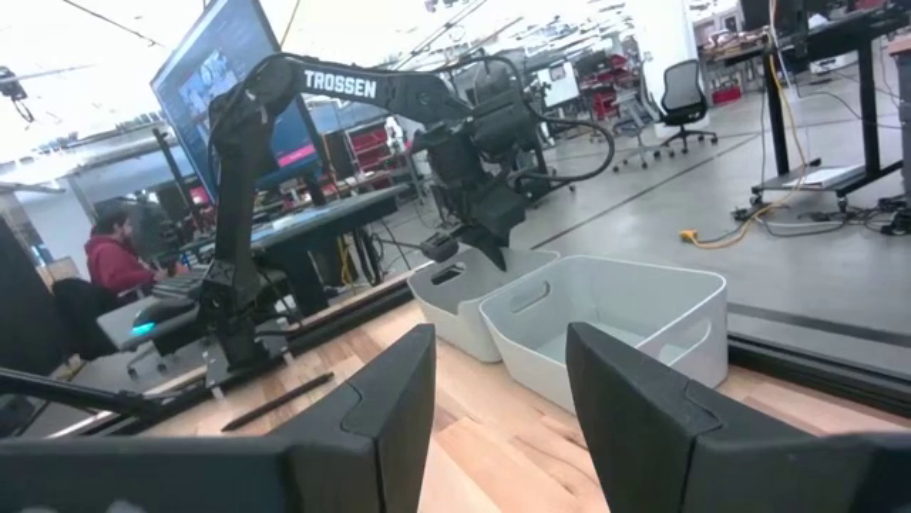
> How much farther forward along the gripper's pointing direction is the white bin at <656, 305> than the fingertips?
29.2 centimeters.
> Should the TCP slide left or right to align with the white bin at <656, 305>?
Right.
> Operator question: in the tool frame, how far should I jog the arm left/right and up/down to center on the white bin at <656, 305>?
Right: 17.5 centimeters / down: 13.6 centimeters.
